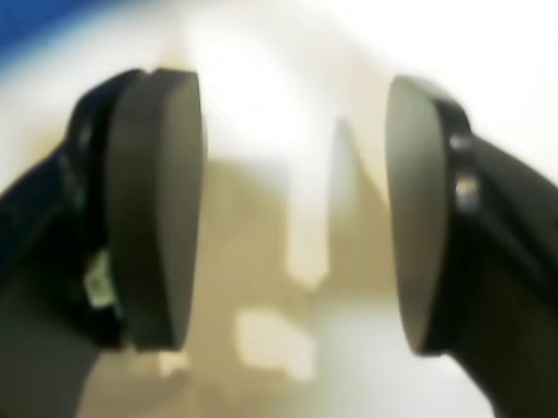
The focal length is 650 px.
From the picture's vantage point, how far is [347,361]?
0.598 feet

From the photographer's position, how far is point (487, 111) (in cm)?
16.3

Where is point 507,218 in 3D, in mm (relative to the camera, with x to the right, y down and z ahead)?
(28, 1, 80)

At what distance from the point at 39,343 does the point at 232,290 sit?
93mm

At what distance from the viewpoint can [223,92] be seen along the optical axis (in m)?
0.153

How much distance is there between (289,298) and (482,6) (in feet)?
0.290

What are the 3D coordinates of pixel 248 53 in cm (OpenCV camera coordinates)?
(-0.7, -3.7, 15.0)

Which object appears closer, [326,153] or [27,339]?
[27,339]

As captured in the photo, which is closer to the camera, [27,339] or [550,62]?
[27,339]

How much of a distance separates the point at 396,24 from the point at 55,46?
7.9cm

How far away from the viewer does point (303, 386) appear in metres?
0.183

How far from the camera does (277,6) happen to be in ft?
0.484

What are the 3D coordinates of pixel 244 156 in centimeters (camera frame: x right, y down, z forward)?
(-0.8, -1.3, 15.9)

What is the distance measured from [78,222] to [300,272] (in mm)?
93

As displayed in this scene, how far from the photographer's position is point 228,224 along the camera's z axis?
164 millimetres

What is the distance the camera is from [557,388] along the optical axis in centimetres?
7.0

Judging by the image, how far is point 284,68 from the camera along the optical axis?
15.3 cm

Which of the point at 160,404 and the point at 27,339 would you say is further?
the point at 160,404

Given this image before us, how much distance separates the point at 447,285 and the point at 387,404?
111 mm

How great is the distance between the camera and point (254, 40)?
0.491 feet

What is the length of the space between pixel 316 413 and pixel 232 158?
3.10 inches
